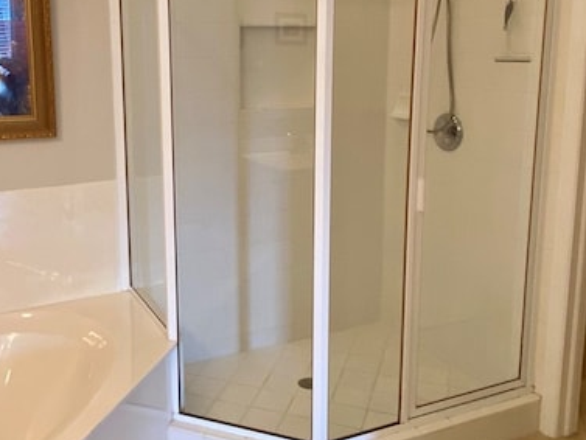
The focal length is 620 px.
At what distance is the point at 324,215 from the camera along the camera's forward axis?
2.16 m

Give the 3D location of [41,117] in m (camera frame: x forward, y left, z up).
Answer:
(2.30, 0.98, 0.40)

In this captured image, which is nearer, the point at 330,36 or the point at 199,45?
the point at 330,36

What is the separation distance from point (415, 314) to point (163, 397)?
100cm

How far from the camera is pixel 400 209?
2.46 m

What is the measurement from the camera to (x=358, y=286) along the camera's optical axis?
2660 millimetres

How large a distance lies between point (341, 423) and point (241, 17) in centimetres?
164

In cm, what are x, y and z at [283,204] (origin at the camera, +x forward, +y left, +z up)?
(277, 5, 7)

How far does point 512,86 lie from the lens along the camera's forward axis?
2.55 meters

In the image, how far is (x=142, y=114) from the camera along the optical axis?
2.44 metres

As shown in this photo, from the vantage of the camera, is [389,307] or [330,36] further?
[389,307]

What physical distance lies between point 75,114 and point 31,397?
42.4 inches

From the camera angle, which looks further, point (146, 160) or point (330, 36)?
point (146, 160)

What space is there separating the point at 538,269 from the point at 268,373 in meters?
1.15

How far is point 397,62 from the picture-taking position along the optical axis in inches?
96.5

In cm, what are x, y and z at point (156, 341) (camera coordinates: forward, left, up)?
(232, 51, -45)

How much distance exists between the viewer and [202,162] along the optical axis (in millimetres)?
2600

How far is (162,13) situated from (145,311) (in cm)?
118

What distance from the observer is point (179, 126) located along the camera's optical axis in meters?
2.37

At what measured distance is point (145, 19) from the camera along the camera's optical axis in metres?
2.29

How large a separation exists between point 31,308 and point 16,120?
77cm
